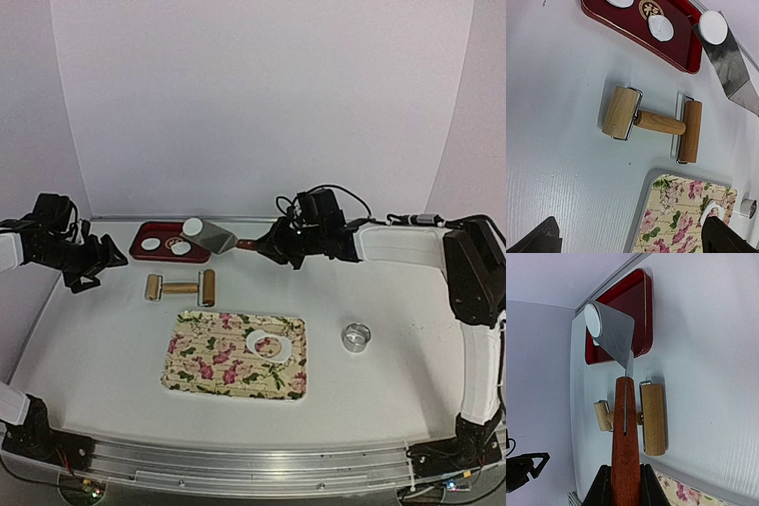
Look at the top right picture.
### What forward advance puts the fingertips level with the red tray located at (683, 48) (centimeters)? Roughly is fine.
31 centimeters

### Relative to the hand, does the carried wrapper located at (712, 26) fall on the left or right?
right

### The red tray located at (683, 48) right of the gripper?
yes

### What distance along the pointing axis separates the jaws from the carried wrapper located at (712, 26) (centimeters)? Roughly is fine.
22 centimeters

